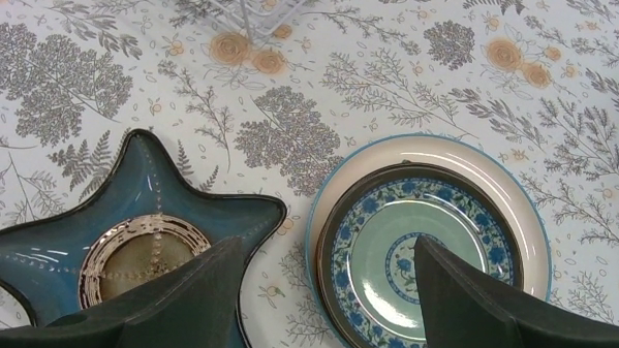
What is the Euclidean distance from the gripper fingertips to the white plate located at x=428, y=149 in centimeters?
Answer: 23.5
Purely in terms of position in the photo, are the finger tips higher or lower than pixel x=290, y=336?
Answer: higher
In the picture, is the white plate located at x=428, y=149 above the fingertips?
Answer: yes
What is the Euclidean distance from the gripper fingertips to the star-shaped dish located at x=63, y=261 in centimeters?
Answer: 26.0
